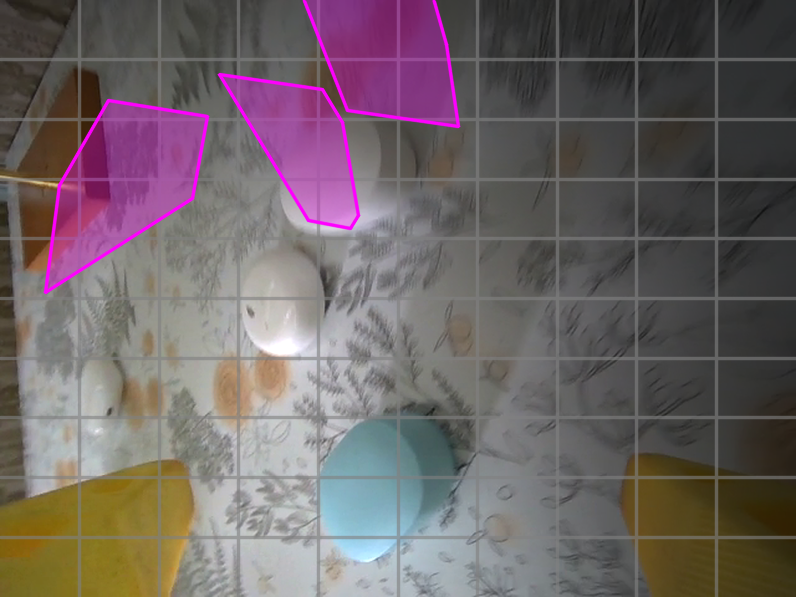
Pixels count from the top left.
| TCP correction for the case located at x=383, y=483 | Left 0.7 centimeters; down 5.4 centimeters. |
